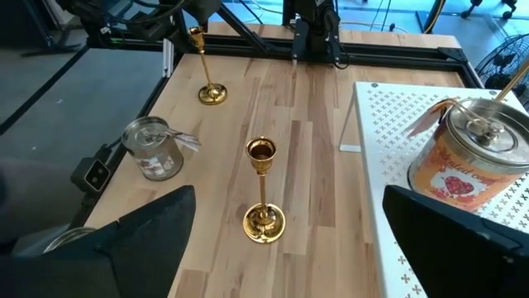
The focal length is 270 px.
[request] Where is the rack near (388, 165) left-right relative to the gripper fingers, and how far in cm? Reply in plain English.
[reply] From here, 12.8 centimetres to the right.
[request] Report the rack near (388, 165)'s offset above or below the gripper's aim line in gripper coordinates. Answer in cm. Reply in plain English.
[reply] The gripper should go 7.2 centimetres down.
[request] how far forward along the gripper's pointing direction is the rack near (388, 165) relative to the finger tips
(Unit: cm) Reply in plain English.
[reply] The rack near (388, 165) is 18.8 centimetres ahead.
